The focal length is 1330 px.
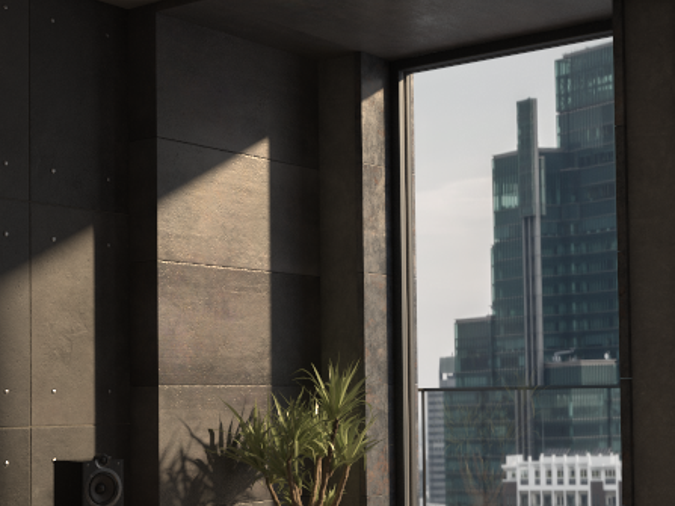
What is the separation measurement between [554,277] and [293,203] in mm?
1500

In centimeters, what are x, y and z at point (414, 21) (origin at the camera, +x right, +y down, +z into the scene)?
(39, -115, 677)

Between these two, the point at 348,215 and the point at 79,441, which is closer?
the point at 79,441

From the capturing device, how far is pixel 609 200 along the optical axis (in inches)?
261

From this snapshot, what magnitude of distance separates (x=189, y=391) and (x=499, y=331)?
5.37ft

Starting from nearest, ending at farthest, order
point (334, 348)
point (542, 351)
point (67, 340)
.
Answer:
1. point (67, 340)
2. point (542, 351)
3. point (334, 348)

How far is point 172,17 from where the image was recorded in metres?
6.74

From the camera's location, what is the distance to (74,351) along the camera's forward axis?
6.35 meters

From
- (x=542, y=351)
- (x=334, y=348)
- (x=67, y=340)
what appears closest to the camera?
(x=67, y=340)

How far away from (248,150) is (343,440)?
1606 millimetres

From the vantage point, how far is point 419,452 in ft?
23.8

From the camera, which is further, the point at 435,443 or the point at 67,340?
the point at 435,443

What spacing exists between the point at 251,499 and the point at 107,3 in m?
2.56

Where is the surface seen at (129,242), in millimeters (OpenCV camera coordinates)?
(-1008, -45, 6662)

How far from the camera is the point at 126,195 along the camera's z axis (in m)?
6.67

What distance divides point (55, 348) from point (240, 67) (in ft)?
5.93

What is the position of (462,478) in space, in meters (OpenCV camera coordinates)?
(0.67, 1.20, 7.05)

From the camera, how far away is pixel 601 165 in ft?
21.9

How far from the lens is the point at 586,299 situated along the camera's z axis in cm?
666

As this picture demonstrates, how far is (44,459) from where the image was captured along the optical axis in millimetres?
6157

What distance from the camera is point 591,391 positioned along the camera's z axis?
659 cm

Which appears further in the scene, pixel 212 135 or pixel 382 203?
pixel 382 203

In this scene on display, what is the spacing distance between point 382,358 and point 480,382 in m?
0.58
